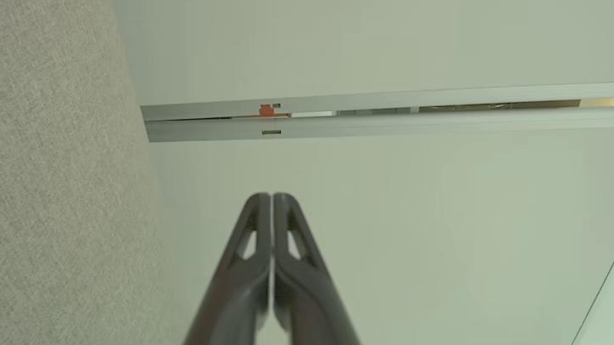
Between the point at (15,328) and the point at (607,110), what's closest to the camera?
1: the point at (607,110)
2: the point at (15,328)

2

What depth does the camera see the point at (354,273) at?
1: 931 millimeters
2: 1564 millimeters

1

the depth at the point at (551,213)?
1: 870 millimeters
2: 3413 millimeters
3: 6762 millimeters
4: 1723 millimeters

1

